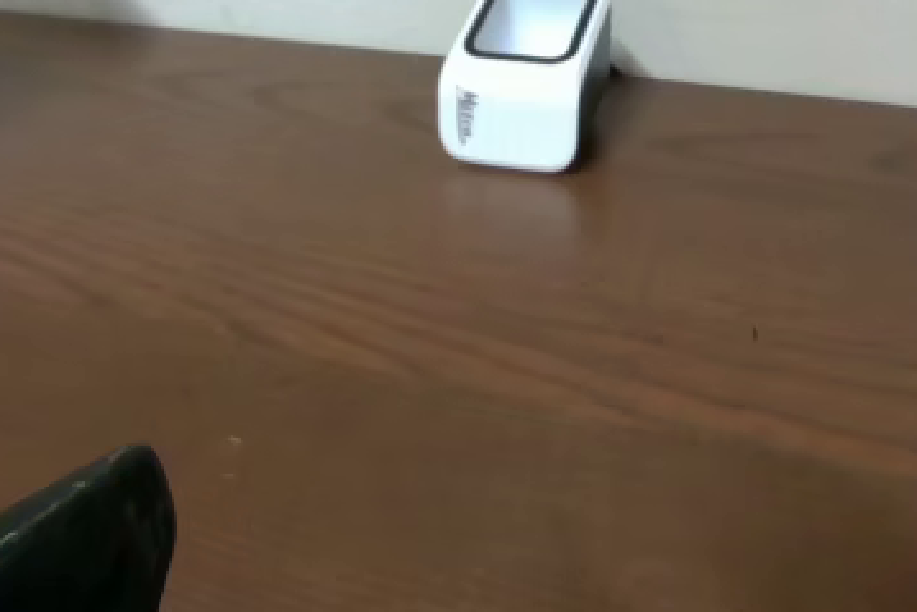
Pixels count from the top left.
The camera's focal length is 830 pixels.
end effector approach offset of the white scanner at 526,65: 39.8 centimetres
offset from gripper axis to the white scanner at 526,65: 3.0 centimetres left, 5.4 centimetres down
